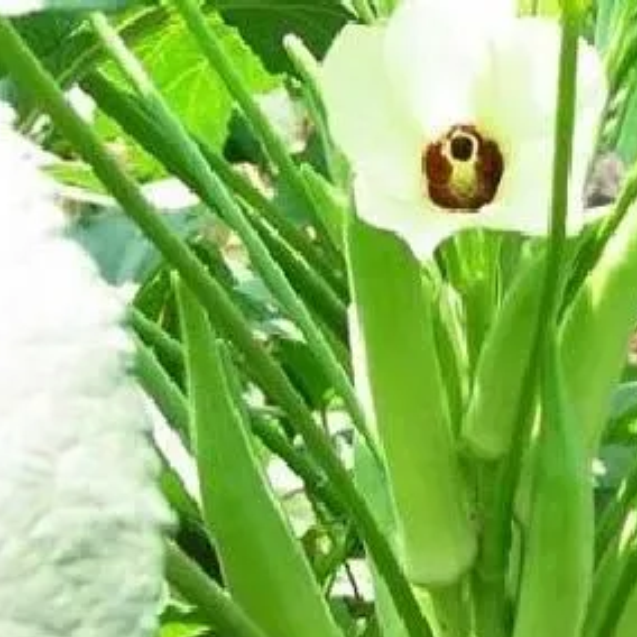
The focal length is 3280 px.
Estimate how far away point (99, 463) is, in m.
0.501
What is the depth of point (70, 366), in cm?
50.5
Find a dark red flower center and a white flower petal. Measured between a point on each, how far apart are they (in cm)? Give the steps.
Dark red flower center: at (463, 169), depth ≈ 73.6 cm
White flower petal: at (534, 122), depth ≈ 72.6 cm
Difference in the image plane ≈ 1.8 cm
Depth difference = 73.6 − 72.6 = 1.0 cm
Total distance = √(difference in the image plane² + depth difference²) = √(1.8² + 1.0²) = 2.1 cm
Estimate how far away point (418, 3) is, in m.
0.718
